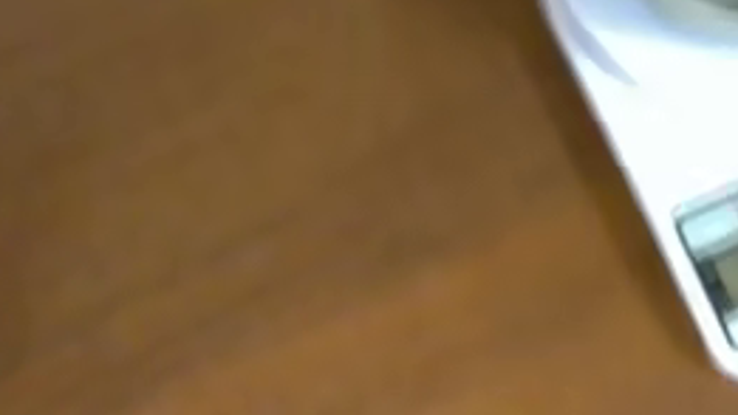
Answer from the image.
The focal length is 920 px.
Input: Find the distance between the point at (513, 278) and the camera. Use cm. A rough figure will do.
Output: 35 cm
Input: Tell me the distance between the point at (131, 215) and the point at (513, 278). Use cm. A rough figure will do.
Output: 16 cm
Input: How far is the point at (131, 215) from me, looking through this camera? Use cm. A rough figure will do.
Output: 38 cm
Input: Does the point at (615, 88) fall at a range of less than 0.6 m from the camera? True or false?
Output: True
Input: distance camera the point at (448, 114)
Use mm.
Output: 369 mm
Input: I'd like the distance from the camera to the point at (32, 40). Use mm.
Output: 418 mm
